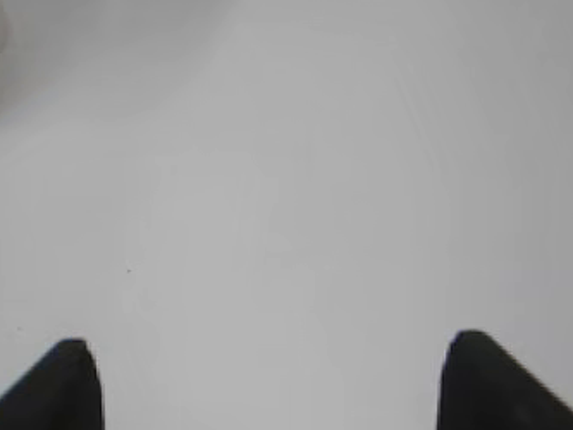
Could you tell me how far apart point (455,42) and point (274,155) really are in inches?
5.2 inches
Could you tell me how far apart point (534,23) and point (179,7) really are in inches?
8.3 inches
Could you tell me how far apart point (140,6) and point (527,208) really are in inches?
10.1 inches
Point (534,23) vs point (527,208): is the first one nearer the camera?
No
